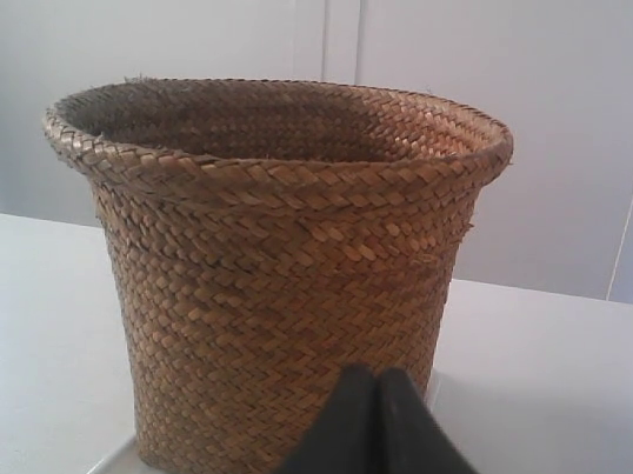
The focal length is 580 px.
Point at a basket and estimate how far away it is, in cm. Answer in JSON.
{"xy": [286, 220], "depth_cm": 24.6}
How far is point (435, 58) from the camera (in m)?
0.944
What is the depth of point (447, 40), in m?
0.929
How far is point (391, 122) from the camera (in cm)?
43.9
